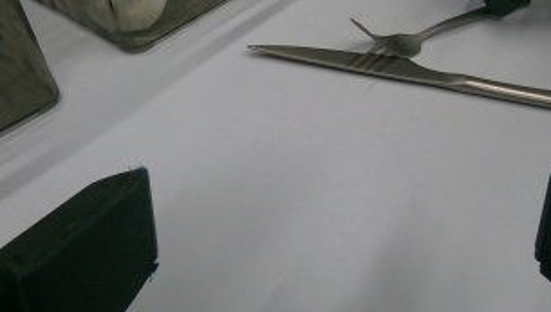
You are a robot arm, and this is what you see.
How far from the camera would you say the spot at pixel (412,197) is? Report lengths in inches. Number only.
6.9
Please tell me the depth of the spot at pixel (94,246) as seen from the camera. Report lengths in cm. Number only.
6.9
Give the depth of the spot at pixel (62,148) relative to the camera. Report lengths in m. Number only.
0.183
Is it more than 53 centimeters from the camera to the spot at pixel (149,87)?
no
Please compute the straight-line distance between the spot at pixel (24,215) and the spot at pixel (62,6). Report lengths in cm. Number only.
13.6
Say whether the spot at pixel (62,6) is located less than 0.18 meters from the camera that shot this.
no
